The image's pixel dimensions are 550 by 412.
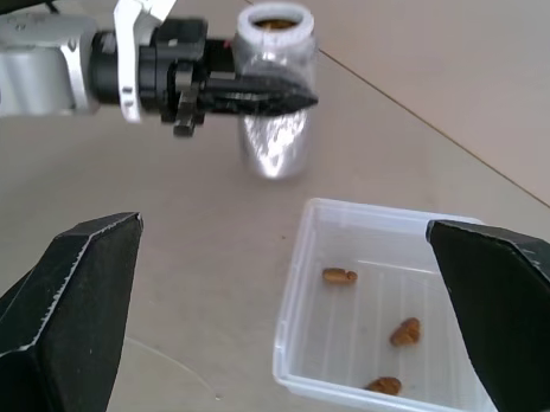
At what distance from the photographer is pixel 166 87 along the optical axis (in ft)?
0.868

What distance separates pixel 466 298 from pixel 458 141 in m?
0.325

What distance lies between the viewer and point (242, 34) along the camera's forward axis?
0.281 meters

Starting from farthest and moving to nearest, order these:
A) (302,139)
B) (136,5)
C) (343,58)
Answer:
1. (343,58)
2. (302,139)
3. (136,5)

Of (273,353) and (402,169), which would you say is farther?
(402,169)

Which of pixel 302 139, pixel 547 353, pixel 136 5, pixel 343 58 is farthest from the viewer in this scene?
pixel 343 58

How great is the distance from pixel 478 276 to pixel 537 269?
0.046 ft

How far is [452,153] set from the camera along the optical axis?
378 millimetres

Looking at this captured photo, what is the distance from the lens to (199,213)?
1.085 feet

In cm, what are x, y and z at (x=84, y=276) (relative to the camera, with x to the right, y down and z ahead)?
(-2.9, 1.1, 7.0)

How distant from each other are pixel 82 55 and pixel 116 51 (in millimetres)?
20

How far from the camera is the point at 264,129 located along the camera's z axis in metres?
0.312

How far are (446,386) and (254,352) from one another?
0.101 metres

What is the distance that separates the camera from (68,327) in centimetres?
6.4

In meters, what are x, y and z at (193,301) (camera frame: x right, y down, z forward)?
(-0.049, 0.058, 0.284)

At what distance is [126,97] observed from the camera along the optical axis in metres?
0.268

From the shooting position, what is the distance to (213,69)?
0.275 metres

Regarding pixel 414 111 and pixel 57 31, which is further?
pixel 414 111

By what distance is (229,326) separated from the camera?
0.898ft

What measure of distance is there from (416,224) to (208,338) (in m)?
0.138

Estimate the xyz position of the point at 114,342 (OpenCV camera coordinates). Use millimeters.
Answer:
(-29, 25, 84)

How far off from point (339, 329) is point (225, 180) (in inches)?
5.57
